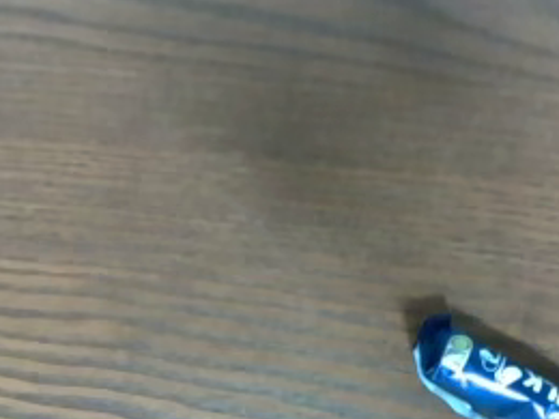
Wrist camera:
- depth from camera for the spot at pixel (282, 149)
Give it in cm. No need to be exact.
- 36 centimetres
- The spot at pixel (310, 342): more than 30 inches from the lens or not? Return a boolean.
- False
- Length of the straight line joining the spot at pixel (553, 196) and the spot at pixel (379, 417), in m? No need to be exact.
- 0.14 metres
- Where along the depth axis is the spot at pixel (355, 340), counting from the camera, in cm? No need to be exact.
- 33 centimetres
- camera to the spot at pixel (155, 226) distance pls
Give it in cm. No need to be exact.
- 35 centimetres
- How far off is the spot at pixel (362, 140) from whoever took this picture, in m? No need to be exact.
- 0.36 metres
